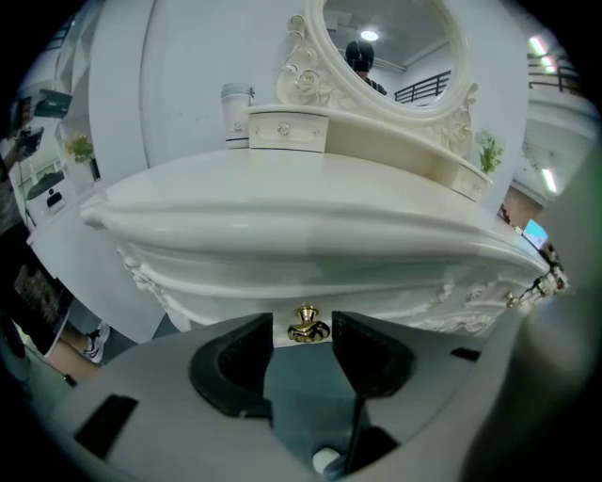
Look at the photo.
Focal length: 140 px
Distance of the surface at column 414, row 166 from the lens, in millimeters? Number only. 344
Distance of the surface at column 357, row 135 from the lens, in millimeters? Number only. 291
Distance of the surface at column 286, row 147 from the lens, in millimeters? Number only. 276
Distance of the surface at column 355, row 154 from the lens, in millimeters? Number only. 357
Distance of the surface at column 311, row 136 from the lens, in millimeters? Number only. 265
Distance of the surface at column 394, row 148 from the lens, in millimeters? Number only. 309
